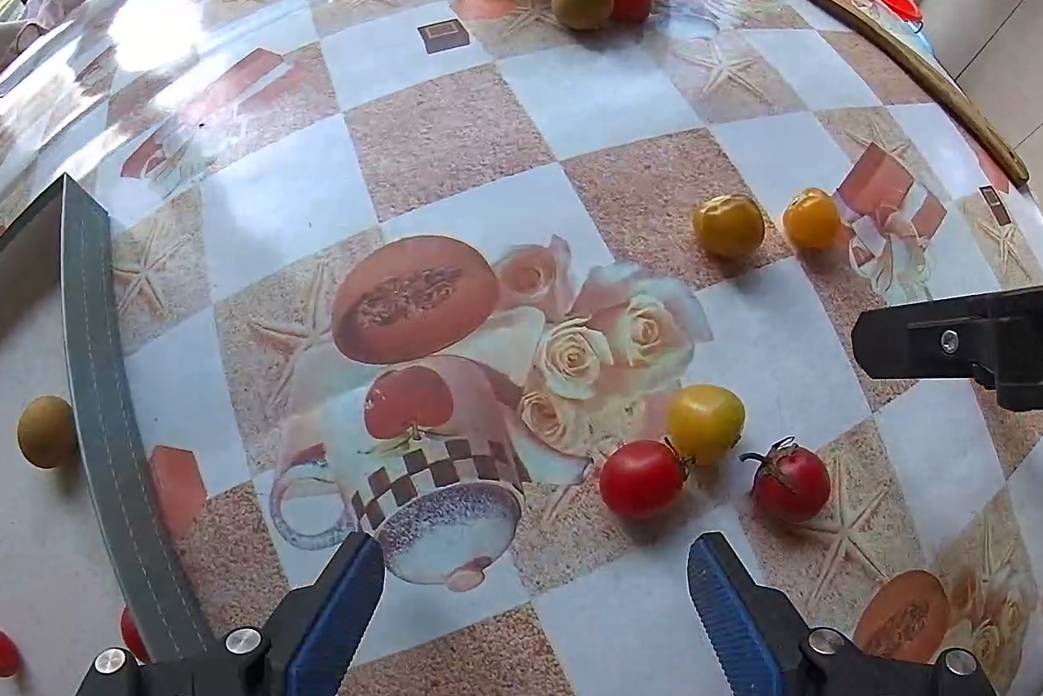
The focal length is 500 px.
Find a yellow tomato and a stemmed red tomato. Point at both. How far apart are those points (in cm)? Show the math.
Yellow tomato: pixel (706, 421), depth ≈ 13.0 cm
Stemmed red tomato: pixel (790, 483), depth ≈ 12.6 cm
Gap across the image ≈ 3.0 cm
Depth gap = 13.0 - 12.6 = 0.4 cm
Straight-line distance = √(gap across the image² + depth gap²) = √(3.0² + 0.4²) = 3.0 cm
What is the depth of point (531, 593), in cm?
13.5
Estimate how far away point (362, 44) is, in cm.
17.8
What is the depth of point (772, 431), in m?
0.147
